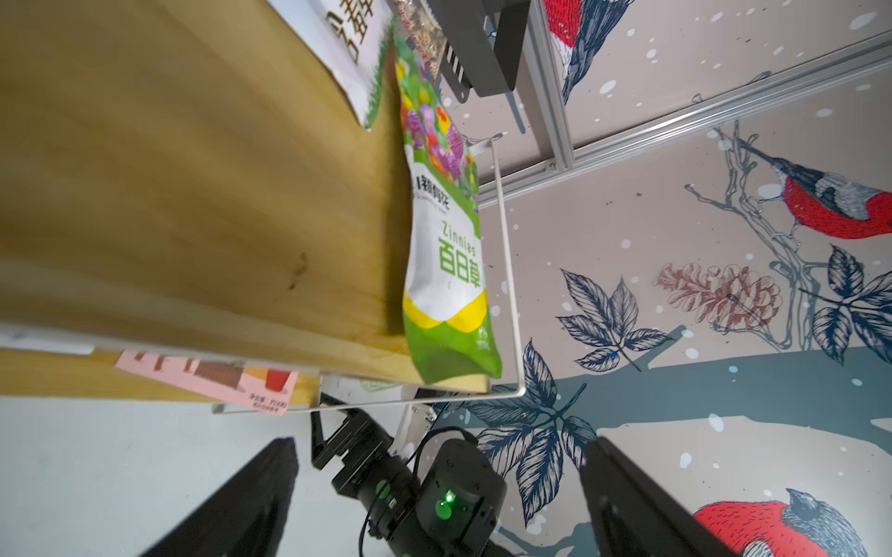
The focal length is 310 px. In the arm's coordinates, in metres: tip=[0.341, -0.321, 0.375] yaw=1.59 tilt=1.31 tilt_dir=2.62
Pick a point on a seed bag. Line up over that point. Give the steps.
Seed bag: pixel (450, 339)
Where the gripper would land: (367, 450)
Offset right in the picture ≈ 0.048 m
Offset up in the picture ≈ 0.048 m
Picture right, in the arm's axes = (cos(yaw), sin(yaw)) = (cos(1.59), sin(1.59)) = (-0.019, 1.000)
Picture up, in the arm's axes = (-sin(yaw), cos(yaw)) = (-1.000, -0.019)
Move = offset right × picture right + offset up × picture up = 0.048 × (-0.019, 1.000) + 0.048 × (-1.000, -0.019) = (-0.049, 0.047) m
Target = tip + move = (0.341, -0.321) + (-0.049, 0.047) = (0.292, -0.274) m
Distance to move = √((-0.049)² + 0.047²) = 0.068 m
Lined up already (within 0.02 m)? 0.068 ≥ 0.02, so no
